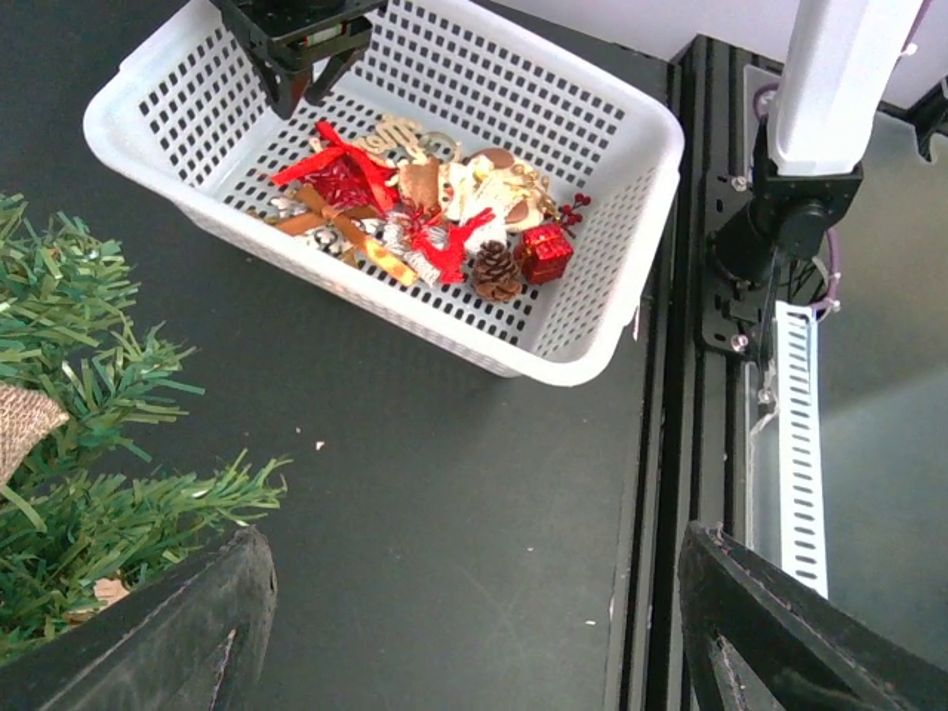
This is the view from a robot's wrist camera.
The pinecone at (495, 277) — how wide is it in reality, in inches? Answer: 1.4 in
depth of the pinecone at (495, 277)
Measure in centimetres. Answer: 45.2 cm
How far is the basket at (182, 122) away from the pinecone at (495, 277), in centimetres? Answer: 24.5 cm
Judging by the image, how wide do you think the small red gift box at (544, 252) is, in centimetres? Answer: 4.1 cm
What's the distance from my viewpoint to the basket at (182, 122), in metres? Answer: 0.397 m
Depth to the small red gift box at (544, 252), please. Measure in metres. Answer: 0.449 m
